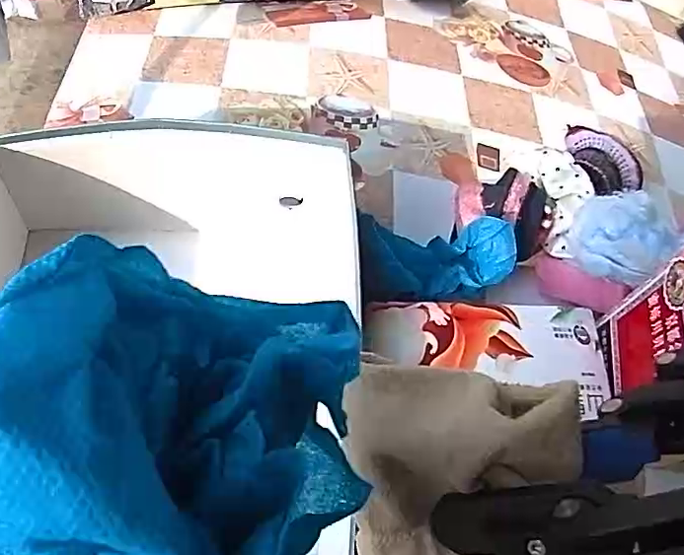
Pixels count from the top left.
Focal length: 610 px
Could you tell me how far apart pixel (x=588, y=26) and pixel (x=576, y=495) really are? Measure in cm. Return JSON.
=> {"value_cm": 62.1}
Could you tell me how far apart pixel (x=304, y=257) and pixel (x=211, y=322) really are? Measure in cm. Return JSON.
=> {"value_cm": 29.1}
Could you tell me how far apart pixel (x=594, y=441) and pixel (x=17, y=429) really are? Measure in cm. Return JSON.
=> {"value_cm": 14.5}
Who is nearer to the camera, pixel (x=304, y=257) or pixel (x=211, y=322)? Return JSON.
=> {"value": "pixel (x=211, y=322)"}
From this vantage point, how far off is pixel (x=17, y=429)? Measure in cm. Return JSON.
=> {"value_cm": 6.2}
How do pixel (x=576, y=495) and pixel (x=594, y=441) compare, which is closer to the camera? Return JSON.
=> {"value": "pixel (x=576, y=495)"}
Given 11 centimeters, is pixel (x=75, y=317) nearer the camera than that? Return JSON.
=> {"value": true}
